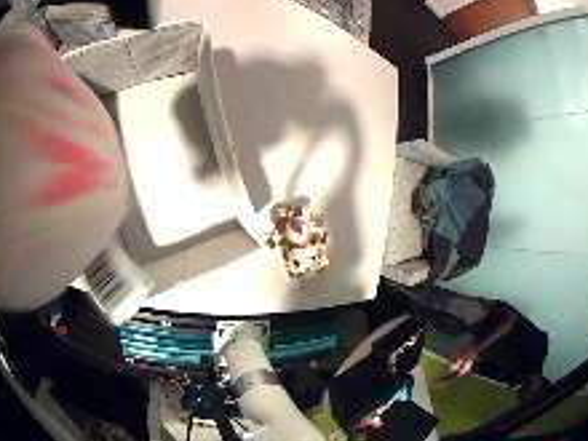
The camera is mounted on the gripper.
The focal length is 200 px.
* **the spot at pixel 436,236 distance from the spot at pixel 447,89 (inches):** 78
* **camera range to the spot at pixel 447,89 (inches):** 65
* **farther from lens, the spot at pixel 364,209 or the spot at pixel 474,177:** spot at pixel 474,177
